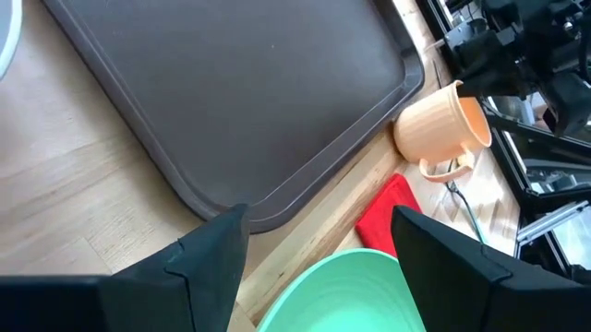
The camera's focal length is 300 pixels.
Wrist camera up/down from the gripper's centerline toward the green plate near [349, 295]: down
the green plate near [349, 295] lateral offset from the gripper axis: 3.6 cm to the right
the green plate near [349, 295] distance to camera: 26.8 cm
